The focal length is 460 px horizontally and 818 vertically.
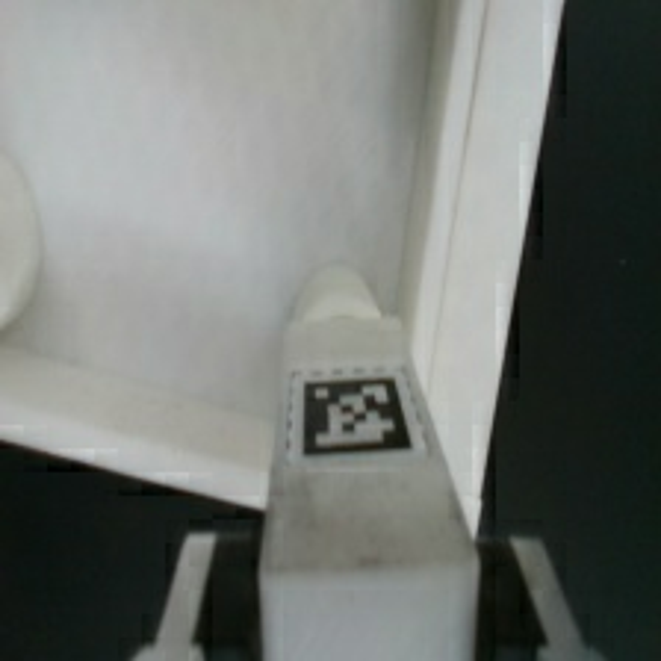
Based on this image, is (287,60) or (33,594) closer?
(287,60)

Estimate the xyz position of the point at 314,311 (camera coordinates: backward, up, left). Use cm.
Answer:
(-14.2, 0.2, 0.6)

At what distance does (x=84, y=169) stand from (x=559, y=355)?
169 millimetres

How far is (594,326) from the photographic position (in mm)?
172

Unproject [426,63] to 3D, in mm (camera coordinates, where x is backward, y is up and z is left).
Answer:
(-154, 49, -30)

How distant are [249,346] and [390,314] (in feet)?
0.166

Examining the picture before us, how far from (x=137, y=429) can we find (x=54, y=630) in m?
0.072

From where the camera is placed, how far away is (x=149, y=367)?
16.2 centimetres

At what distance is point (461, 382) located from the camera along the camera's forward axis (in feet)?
0.465

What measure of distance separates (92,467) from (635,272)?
0.656ft

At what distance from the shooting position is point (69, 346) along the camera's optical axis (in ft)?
0.524

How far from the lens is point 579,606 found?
18.7 centimetres

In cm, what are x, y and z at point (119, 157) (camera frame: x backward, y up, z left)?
(-15.3, 3.1, 7.0)

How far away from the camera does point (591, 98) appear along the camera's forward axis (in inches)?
6.32

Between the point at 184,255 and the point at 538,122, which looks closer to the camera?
the point at 538,122

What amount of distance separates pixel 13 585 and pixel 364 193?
0.497 feet

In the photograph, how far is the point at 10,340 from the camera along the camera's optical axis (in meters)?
0.159

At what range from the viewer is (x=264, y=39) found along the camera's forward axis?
150 mm

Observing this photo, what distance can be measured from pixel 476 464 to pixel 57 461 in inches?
5.68

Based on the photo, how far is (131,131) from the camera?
152 millimetres

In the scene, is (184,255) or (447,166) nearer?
(447,166)
